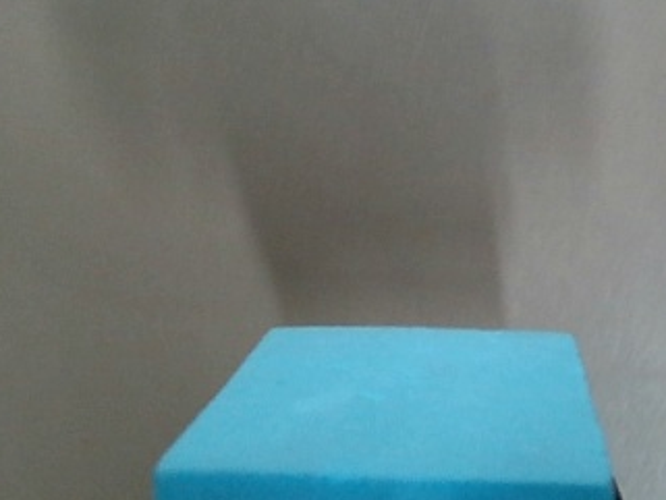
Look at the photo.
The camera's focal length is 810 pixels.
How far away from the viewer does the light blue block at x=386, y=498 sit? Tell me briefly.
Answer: The light blue block at x=386, y=498 lies at roughly 10.8 centimetres from the camera.
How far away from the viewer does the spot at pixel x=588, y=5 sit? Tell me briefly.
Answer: The spot at pixel x=588, y=5 lies at roughly 20.3 centimetres from the camera.
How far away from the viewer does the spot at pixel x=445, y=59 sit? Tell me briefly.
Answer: The spot at pixel x=445, y=59 lies at roughly 21.5 centimetres from the camera.
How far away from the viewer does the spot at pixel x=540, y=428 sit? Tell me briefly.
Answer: The spot at pixel x=540, y=428 lies at roughly 12.0 centimetres from the camera.
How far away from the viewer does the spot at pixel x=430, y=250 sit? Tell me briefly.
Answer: The spot at pixel x=430, y=250 lies at roughly 22.9 centimetres from the camera.
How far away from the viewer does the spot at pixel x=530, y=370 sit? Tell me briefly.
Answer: The spot at pixel x=530, y=370 lies at roughly 14.1 centimetres from the camera.
